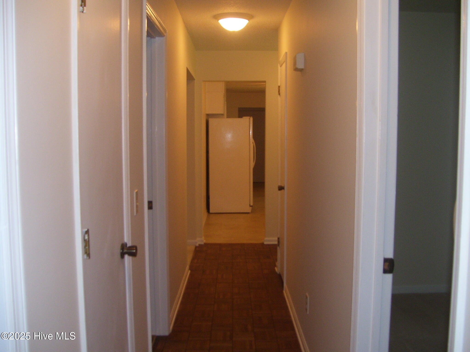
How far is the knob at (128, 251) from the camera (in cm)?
206.6
